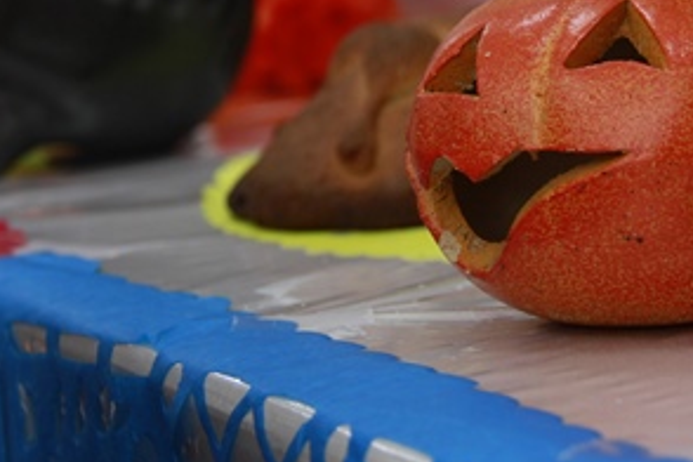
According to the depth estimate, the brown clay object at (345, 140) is 78.1 cm from the camera.
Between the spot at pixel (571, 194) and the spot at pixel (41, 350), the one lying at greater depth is the spot at pixel (41, 350).
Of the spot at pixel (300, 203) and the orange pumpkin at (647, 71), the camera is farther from the spot at pixel (300, 203).
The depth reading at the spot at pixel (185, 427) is 63.5 cm.
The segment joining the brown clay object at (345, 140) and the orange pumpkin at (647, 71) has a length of 18.4 cm.
